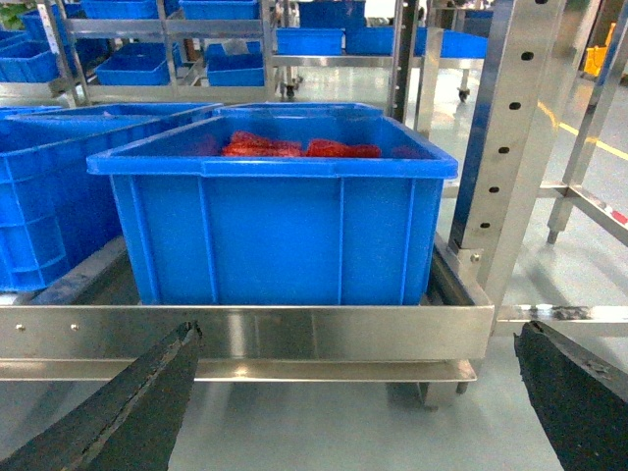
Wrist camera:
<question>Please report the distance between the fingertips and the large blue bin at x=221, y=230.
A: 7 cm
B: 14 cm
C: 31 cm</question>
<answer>C</answer>
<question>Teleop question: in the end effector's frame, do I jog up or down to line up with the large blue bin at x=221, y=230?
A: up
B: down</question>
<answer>B</answer>
